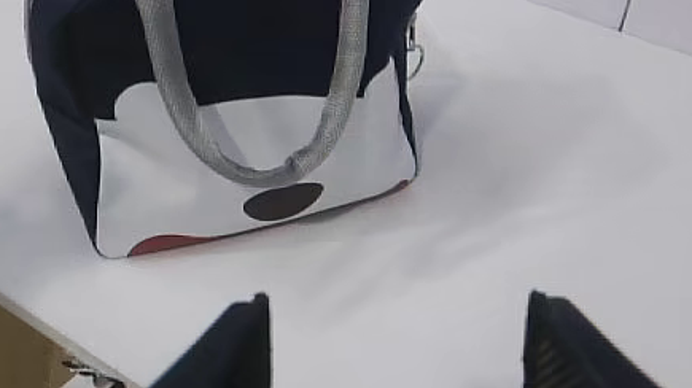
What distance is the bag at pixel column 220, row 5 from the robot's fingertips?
323 millimetres
